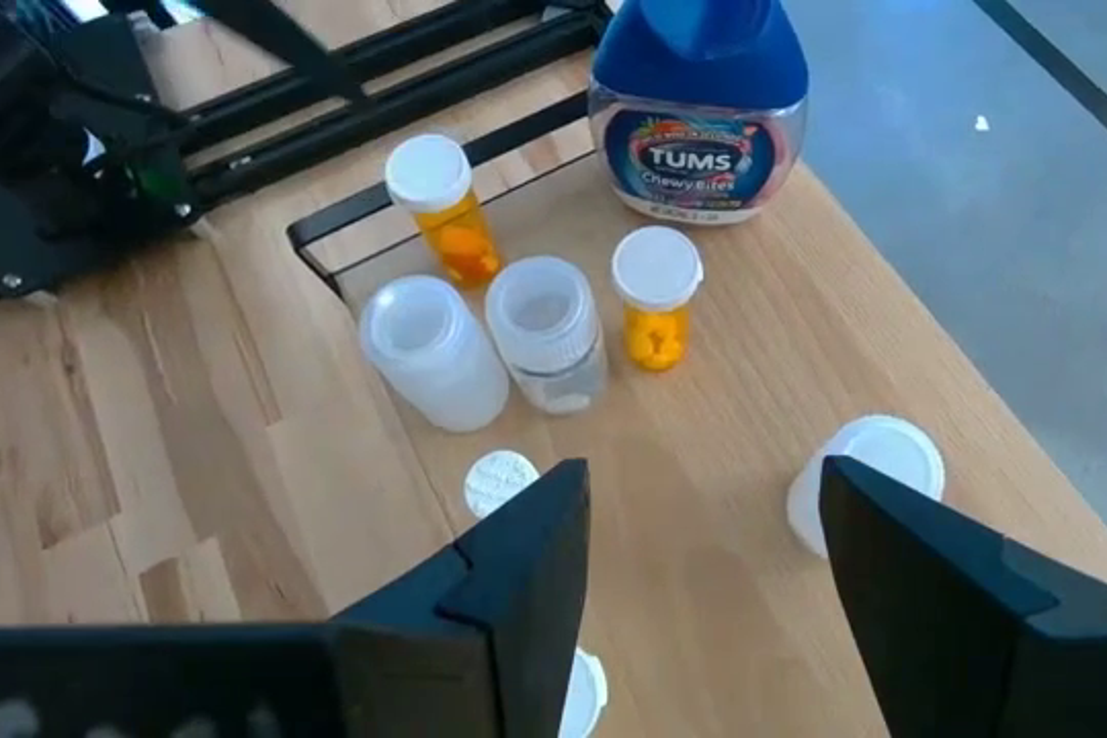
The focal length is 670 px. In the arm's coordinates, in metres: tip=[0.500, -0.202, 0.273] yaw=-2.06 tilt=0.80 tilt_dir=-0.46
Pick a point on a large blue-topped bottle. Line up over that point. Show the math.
Large blue-topped bottle: pixel (702, 68)
Going straight down, the gripper lands at: (694, 583)
Gap right in the picture ≈ 0.004 m
Gap up in the picture ≈ 0.138 m
Picture right, in the arm's axes = (cos(yaw), sin(yaw)) = (cos(-2.06), sin(-2.06)) = (-0.470, -0.883)
Picture up, in the arm's axes = (-sin(yaw), cos(yaw)) = (0.883, -0.470)
Move = gap right * picture right + gap up * picture up = 0.004 * (-0.470, -0.883) + 0.138 * (0.883, -0.470) = (0.120, -0.068) m
New position = tip + move = (0.500, -0.202) + (0.120, -0.068) = (0.620, -0.270) m
Distance to move = sqrt(0.120^2 + (-0.068)^2) = 0.138 m
Lined up before moving (within 0.02 m)? 0.138 >= 0.02, so no
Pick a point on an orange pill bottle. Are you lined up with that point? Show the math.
Orange pill bottle: pixel (654, 257)
Going straight down, the gripper lands at: (694, 583)
Gap right in the picture ≈ -0.012 m
Gap up in the picture ≈ 0.086 m
Picture right, in the arm's axes = (cos(yaw), sin(yaw)) = (cos(-2.06), sin(-2.06)) = (-0.470, -0.883)
Picture up, in the arm's axes = (-sin(yaw), cos(yaw)) = (0.883, -0.470)
Move = gap right * picture right + gap up * picture up = -0.012 * (-0.470, -0.883) + 0.086 * (0.883, -0.470) = (0.082, -0.030) m
New position = tip + move = (0.500, -0.202) + (0.082, -0.030) = (0.582, -0.232) m
Distance to move = sqrt(0.082^2 + (-0.030)^2) = 0.087 m
Lined up (within 0.02 m)? 0.087 >= 0.02, so no
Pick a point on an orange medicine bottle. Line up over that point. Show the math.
Orange medicine bottle: pixel (427, 167)
Going straight down, the gripper lands at: (694, 583)
Gap right in the picture ≈ -0.085 m
Gap up in the picture ≈ 0.121 m
Picture right, in the arm's axes = (cos(yaw), sin(yaw)) = (cos(-2.06), sin(-2.06)) = (-0.470, -0.883)
Picture up, in the arm's axes = (-sin(yaw), cos(yaw)) = (0.883, -0.470)
Move = gap right * picture right + gap up * picture up = -0.085 * (-0.470, -0.883) + 0.121 * (0.883, -0.470) = (0.147, 0.018) m
New position = tip + move = (0.500, -0.202) + (0.147, 0.018) = (0.647, -0.184) m
Distance to move = sqrt(0.147^2 + 0.018^2) = 0.148 m
Lined up before moving (within 0.02 m)? 0.148 >= 0.02, so no
